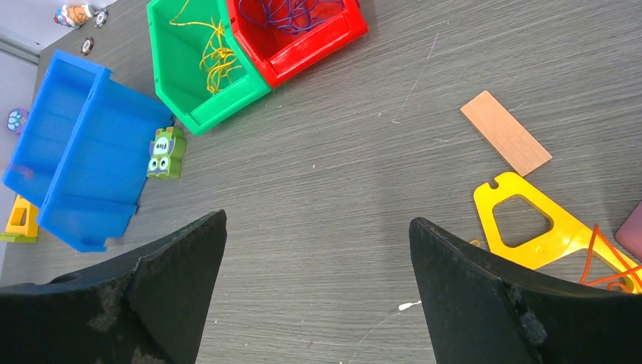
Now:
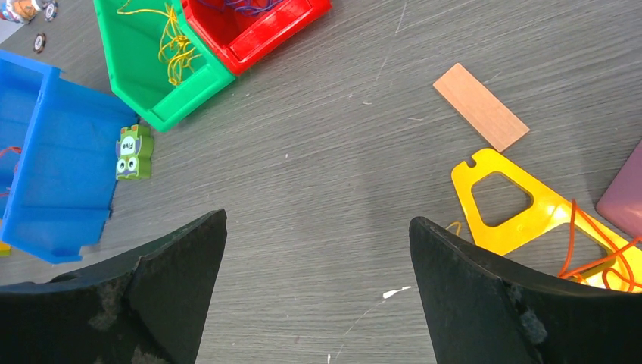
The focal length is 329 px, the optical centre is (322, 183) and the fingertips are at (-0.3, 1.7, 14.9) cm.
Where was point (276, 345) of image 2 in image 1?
[289, 349]
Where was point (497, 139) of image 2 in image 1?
[519, 164]
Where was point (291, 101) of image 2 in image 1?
[322, 116]
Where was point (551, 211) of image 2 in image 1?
[570, 236]
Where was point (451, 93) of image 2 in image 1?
[477, 118]
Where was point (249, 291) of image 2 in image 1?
[266, 294]
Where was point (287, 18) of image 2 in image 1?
[326, 38]
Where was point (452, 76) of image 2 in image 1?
[479, 102]
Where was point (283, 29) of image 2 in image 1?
[321, 48]
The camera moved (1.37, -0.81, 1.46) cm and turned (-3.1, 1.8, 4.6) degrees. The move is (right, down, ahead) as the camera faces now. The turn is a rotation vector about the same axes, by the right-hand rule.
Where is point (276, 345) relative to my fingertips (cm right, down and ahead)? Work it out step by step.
In image 1: (289, 349)
Lens distortion: small
Corrected for the turn = (289, 349) rotated by (3.1, -1.8, -4.6) degrees = (292, 330)
Parallax in x = 292 - 276 = 16 px
Pixels from centre = 292 - 322 = -30 px
Depth = (focal length * move right - pixels from centre * move ahead) / parallax = (329 * 1.37 - (-30) * 1.46) / 16 = (450.73 - (-43.8)) / 16 = 494.53 / 16 = 30.9 cm
Right of the camera ~ -4.4 cm
Down from the camera ~ 15.4 cm
Offset = (right, down, depth) - fingertips = (-4.4, 15.4, 30.9) - (-0.3, 1.7, 14.9) = (-4.1, 13.7, 16.0) cm
Between the fingers? no
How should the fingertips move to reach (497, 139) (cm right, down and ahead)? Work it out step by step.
In image 1: (519, 164)
Lens distortion: small
Corrected for the turn = (519, 164) rotated by (3.1, -1.8, -4.6) degrees = (503, 131)
Parallax in y = 131 - 139 = -8 px, too small to triangulate
Depth by eye ~ 23.6 cm
Right of the camera = (x - centre x) * depth / focal length = (497 - 322) * 23.6 / 329 = 12.6 cm
Down from the camera = (y - centre y) * depth / focal length = (139 - 183) * 23.6 / 329 = -3.2 cm
Offset = (right, down, depth) - fingertips = (12.6, -3.2, 23.6) - (-0.3, 1.7, 14.9) = (12.9, -4.9, 8.7) cm
Between the fingers? no
